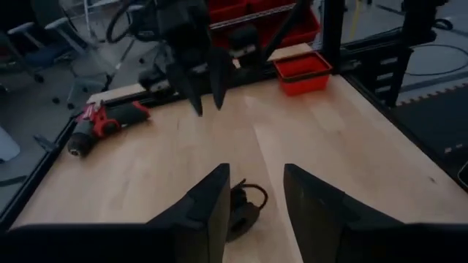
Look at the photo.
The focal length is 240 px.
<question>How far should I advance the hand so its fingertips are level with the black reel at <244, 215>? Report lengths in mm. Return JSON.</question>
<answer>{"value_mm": 162}</answer>
